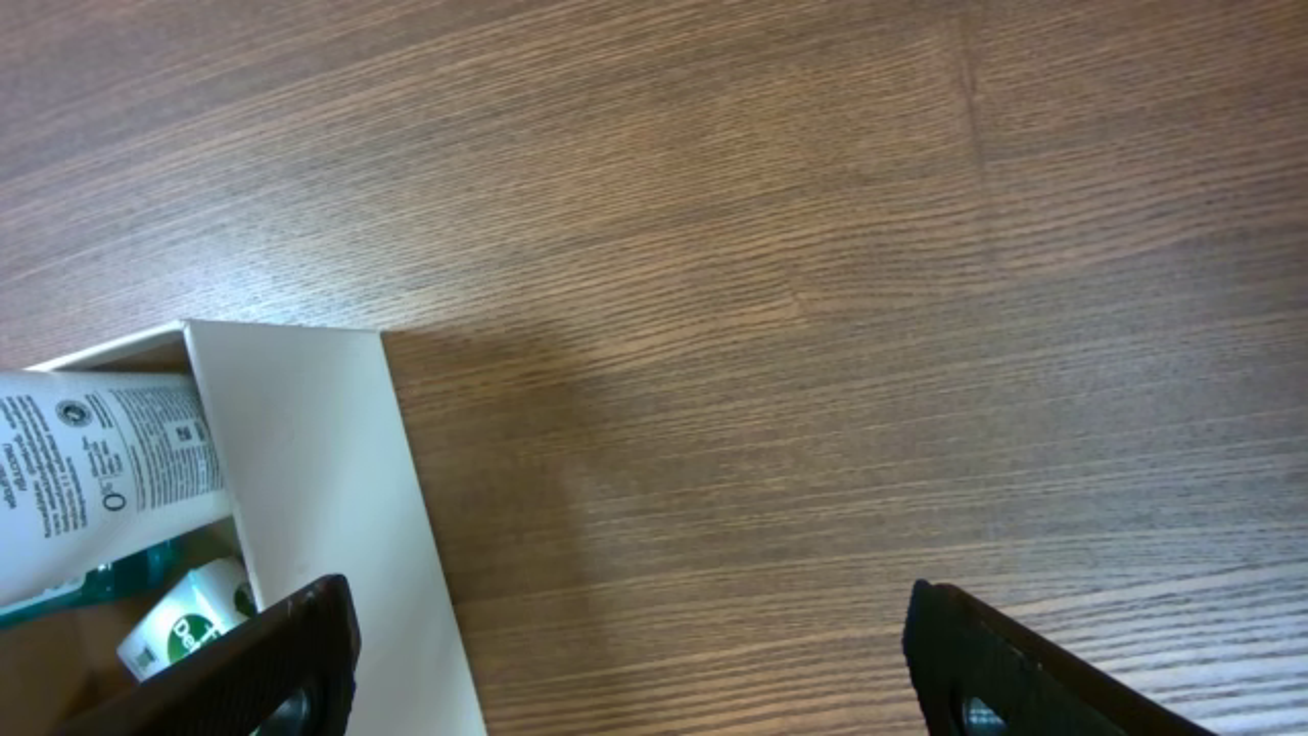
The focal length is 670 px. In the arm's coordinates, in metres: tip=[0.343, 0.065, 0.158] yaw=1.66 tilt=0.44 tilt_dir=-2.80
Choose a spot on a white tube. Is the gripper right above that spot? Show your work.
White tube: pixel (111, 477)
Spot straight below the gripper: (698, 453)
Gap right in the image ~ -0.151 m
Gap up in the image ~ 0.003 m
Image right, in the arm's axes = (cos(yaw), sin(yaw)) = (cos(1.66), sin(1.66)) = (-0.089, 0.996)
Image up, in the arm's axes = (-sin(yaw), cos(yaw)) = (-0.996, -0.089)
Move = gap right * image right + gap up * image up = -0.151 * (-0.089, 0.996) + 0.003 * (-0.996, -0.089) = (0.010, -0.151) m
Goal = tip + move = (0.343, 0.065) + (0.010, -0.151) = (0.353, -0.086) m
Length of the move = sqrt(0.010**2 + (-0.151)**2) = 0.151 m
Lined up (within 0.02 m)? 0.151 >= 0.02, so no
